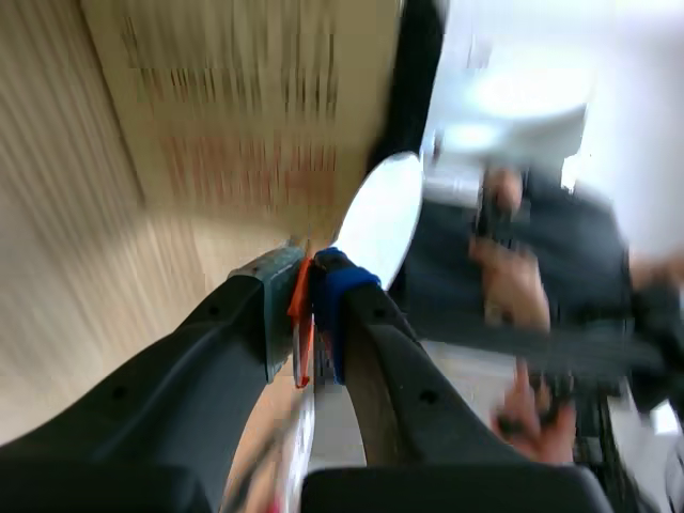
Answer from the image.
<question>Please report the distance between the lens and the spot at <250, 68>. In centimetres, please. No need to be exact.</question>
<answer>~13 centimetres</answer>
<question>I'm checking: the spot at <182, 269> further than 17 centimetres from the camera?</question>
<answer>yes</answer>
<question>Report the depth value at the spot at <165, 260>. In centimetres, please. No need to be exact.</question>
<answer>~21 centimetres</answer>
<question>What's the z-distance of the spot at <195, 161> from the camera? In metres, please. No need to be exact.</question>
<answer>~0.16 metres</answer>
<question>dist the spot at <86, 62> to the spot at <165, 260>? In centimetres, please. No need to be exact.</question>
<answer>~10 centimetres</answer>
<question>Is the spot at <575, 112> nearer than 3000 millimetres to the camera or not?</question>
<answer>yes</answer>
